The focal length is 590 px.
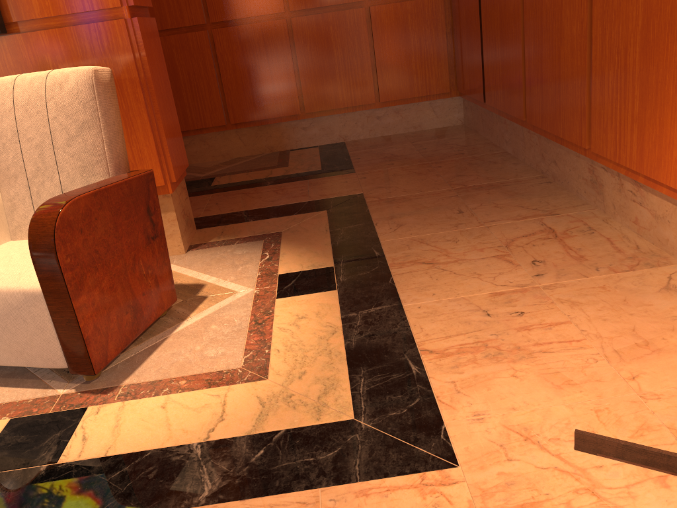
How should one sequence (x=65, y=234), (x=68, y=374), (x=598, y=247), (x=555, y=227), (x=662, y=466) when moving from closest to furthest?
(x=662, y=466) → (x=65, y=234) → (x=68, y=374) → (x=598, y=247) → (x=555, y=227)

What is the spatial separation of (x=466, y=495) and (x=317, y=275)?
1313 millimetres

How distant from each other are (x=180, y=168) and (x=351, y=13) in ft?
7.79

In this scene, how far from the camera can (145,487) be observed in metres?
1.43

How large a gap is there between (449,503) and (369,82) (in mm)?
3989

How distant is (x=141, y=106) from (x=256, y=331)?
4.05ft

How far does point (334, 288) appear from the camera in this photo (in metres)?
2.33

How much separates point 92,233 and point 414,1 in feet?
11.7

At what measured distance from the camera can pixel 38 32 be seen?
2.53 meters

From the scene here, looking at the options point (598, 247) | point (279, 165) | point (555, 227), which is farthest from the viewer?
point (279, 165)

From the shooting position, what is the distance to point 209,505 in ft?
4.43

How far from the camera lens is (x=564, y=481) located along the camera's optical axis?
1273 mm

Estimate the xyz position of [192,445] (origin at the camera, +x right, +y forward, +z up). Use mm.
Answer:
(-387, 1554, -570)

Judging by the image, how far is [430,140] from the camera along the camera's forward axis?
4610 mm

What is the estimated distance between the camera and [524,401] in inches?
60.5

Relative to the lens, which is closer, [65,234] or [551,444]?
[551,444]

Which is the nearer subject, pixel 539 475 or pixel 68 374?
pixel 539 475

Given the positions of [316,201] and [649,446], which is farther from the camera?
[316,201]

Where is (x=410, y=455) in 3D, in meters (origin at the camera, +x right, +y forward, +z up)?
(0.17, 1.41, -0.54)

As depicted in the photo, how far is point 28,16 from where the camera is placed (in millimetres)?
2503

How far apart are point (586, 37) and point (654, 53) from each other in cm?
52

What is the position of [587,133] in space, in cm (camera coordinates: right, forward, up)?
(112, 265, 44)

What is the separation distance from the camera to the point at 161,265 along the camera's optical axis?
2233 mm
